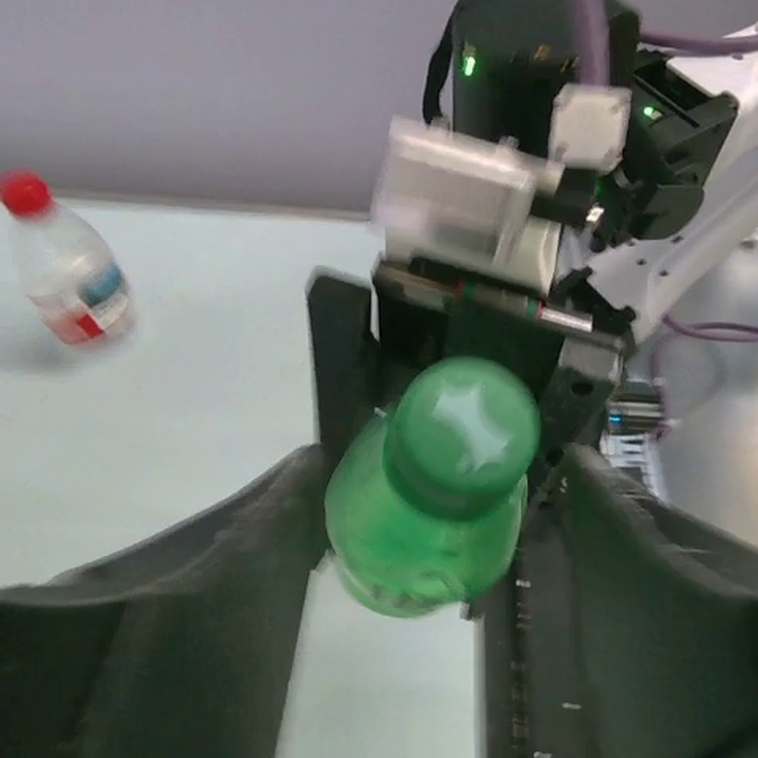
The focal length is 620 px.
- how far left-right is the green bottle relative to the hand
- I'd say 0.3 centimeters to the left.
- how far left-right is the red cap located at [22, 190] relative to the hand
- I'd say 30.4 centimeters to the left.
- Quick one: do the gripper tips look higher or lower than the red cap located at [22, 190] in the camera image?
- In the camera image, the gripper tips appear lower than the red cap located at [22, 190].
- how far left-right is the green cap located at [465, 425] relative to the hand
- I'd say 0.5 centimeters to the right.
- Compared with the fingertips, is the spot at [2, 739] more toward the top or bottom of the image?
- The spot at [2, 739] is nearer the bottom of the image than the fingertips.
